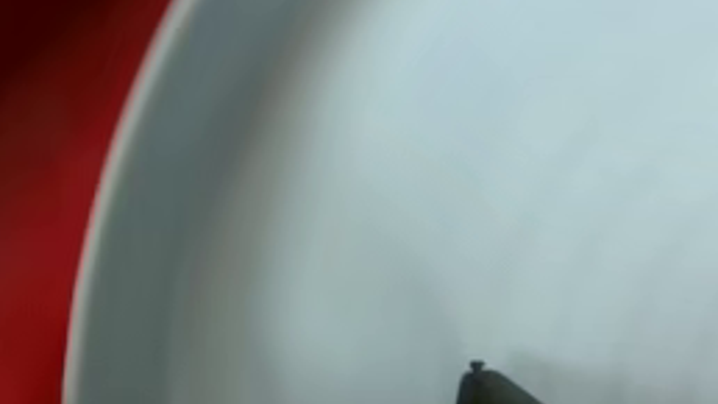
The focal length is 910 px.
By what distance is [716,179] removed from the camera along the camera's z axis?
10.7 centimetres

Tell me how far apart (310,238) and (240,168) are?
11mm

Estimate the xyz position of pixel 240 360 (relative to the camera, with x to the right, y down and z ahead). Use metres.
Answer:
(-0.014, 0.018, 0.106)

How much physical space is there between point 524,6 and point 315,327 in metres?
0.043

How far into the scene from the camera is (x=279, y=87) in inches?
4.03

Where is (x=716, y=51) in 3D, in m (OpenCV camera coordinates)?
(0.038, -0.017, 0.105)

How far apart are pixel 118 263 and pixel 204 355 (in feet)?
0.050

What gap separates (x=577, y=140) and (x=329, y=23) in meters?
0.030

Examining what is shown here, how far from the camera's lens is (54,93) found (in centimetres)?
10.3

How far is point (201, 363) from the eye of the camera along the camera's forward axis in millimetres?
105

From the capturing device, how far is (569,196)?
10.6cm

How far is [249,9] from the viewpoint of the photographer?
9.8cm

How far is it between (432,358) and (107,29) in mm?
53

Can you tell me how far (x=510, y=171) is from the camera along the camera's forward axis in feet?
0.346

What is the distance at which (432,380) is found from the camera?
0.353 ft

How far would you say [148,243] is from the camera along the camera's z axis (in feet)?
0.330

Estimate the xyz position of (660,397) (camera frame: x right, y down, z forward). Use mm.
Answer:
(32, 20, 109)
